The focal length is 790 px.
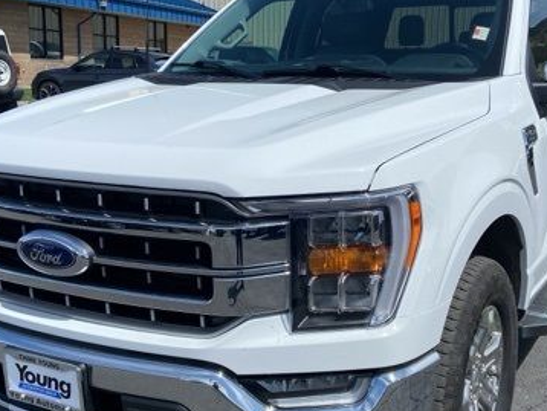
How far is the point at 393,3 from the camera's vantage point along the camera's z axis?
3944 millimetres

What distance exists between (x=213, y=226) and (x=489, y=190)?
104 cm

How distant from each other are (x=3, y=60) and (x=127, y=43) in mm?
16129

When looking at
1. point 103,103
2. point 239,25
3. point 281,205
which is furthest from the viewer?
point 239,25

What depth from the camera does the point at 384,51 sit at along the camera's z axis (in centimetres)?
376

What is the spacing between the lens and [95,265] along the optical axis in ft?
8.08

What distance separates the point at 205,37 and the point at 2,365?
2.38 meters

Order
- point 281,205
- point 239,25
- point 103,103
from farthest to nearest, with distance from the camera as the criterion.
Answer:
point 239,25 → point 103,103 → point 281,205

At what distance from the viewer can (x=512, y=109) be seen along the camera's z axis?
124 inches

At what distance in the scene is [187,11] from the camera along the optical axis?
3181cm

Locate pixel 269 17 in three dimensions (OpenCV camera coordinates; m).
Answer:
(-0.02, -1.03, 4.38)

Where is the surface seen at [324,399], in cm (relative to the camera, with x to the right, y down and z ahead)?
(15, 55, 225)

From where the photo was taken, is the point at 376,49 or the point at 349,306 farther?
the point at 376,49

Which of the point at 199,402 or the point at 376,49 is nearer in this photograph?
the point at 199,402

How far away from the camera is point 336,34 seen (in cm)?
400

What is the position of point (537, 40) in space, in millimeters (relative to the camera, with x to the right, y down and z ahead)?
(1267, -794, 3753)

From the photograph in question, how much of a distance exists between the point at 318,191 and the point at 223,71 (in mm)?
1860

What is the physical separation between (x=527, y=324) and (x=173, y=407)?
1.68 metres

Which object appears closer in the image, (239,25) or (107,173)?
(107,173)

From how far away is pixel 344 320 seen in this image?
7.40ft

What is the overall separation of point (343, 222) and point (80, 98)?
161 cm

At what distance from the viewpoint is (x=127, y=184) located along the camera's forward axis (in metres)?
2.33

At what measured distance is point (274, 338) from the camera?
7.33ft
